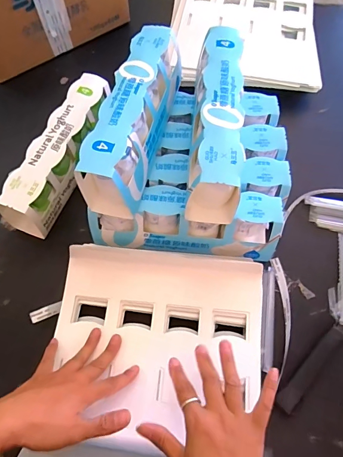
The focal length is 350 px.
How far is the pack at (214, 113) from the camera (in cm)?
48.3
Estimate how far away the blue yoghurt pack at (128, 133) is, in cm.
49.8
